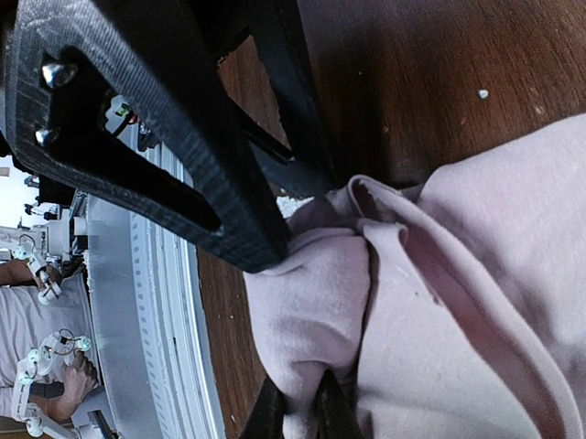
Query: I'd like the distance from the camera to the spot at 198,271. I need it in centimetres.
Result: 18.3 cm.
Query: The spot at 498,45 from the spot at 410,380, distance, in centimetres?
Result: 9.6 cm.
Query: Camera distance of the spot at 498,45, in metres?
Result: 0.066 m.
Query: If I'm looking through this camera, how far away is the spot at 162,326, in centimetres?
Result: 22.6 cm.
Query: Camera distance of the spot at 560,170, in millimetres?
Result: 53 mm.
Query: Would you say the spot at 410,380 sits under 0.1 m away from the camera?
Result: Yes.
